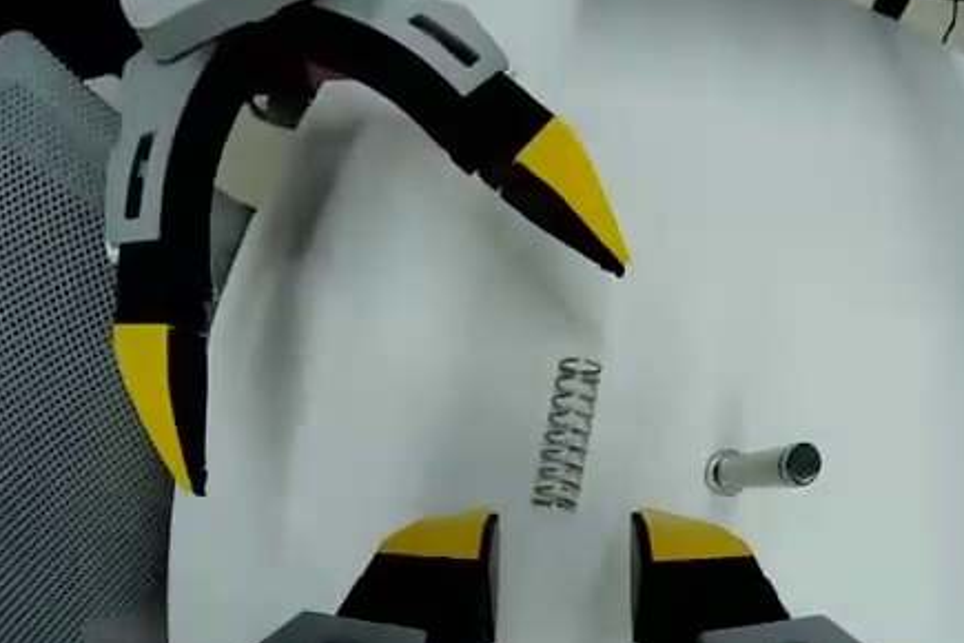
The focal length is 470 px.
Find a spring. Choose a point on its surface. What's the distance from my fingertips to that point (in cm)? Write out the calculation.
Where the fingertips would meet: at (562, 521), depth ~ 12.5 cm
Spring: at (577, 384), depth ~ 16.4 cm
Ahead = object depth - fingertip depth = 16.4 - 12.5 = 3.9 cm
Right of the fingertips ~ 0.6 cm
Down from the fingertips ~ -3.4 cm
Total distance = sqrt(ahead**2 + right**2 + down**2) = sqrt(3.9**2 + 0.6**2 + (-3.4)**2) = 5.2 cm
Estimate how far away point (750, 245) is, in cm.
18.5
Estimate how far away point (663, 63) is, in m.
0.228
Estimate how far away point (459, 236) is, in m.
0.188
